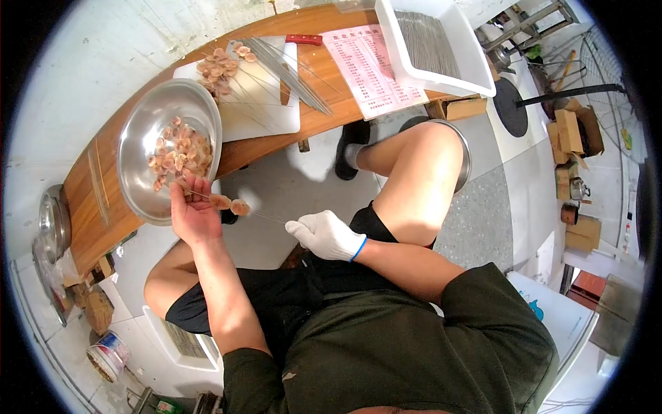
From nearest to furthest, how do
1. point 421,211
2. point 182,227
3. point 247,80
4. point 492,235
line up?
point 182,227 < point 421,211 < point 247,80 < point 492,235

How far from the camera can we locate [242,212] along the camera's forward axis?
0.329 m

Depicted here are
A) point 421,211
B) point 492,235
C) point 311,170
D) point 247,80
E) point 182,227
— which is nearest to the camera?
point 182,227

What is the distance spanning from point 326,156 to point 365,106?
322mm

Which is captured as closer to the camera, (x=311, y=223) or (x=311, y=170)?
(x=311, y=223)

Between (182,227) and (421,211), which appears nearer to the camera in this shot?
(182,227)

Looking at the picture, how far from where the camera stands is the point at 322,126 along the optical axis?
1.550ft

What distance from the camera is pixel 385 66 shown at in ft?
1.531

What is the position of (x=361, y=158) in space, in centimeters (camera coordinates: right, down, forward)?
(8.8, -15.3, 59.5)

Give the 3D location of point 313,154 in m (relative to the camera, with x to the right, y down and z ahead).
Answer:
(-0.064, -0.215, 0.774)

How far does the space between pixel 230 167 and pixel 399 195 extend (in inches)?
15.03

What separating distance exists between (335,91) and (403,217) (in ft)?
1.128

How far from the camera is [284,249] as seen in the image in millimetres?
751

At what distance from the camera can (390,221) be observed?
0.393m

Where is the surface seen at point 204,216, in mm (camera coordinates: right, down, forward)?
(-197, 7, 290)

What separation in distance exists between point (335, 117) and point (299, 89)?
0.380 ft

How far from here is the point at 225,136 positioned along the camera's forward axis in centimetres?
43.4

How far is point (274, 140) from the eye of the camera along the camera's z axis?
0.462m

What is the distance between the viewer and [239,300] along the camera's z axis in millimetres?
302

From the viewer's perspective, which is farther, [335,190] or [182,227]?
[335,190]

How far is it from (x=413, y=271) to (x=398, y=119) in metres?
0.677

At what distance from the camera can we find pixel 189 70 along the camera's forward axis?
0.380m

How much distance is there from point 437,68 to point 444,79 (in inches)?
6.74
